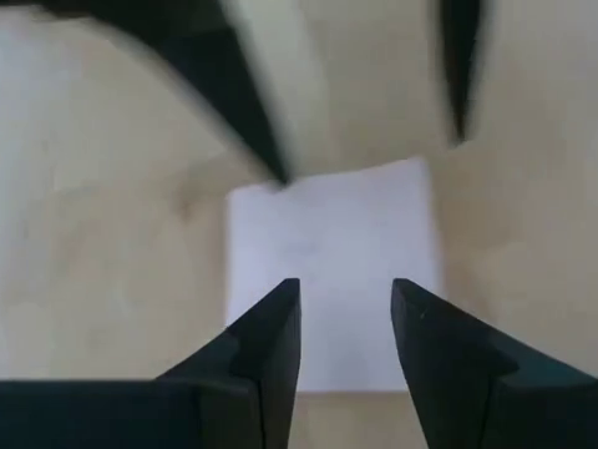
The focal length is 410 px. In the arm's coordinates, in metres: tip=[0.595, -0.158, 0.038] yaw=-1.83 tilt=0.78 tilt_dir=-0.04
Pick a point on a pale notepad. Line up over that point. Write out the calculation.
Pale notepad: pixel (336, 231)
Where the gripper would land: (359, 318)
Error right in the picture ~ -0.007 m
Error up in the picture ~ 0.031 m
Picture right, in the arm's axes = (cos(yaw), sin(yaw)) = (cos(-1.83), sin(-1.83)) = (-0.256, -0.967)
Picture up, in the arm's axes = (-sin(yaw), cos(yaw)) = (0.967, -0.256)
Move = error right * picture right + error up * picture up = -0.007 * (-0.256, -0.967) + 0.031 * (0.967, -0.256) = (0.032, -0.001) m
Goal = tip + move = (0.595, -0.158) + (0.032, -0.001) = (0.627, -0.159) m
Distance to move = sqrt(0.032**2 + (-0.001)**2) = 0.032 m
Lined up to begin with (within 0.02 m)? 0.032 >= 0.02, so no
